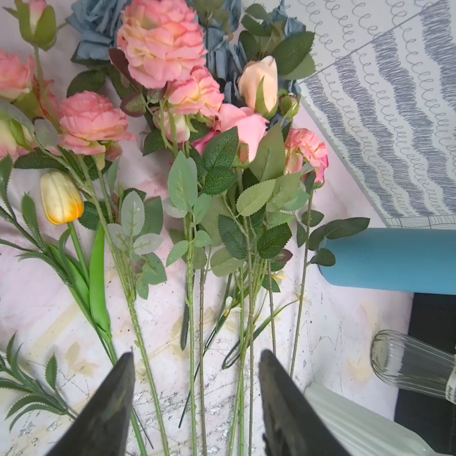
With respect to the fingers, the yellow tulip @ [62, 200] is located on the left.
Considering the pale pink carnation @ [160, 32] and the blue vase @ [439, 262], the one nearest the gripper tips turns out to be the pale pink carnation.
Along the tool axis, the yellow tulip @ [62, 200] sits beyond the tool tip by 14.1 cm.
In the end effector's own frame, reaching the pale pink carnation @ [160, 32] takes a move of 2.7 cm left, 12.0 cm up and 16.7 cm forward.
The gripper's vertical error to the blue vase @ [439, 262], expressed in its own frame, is 10.0 cm down.
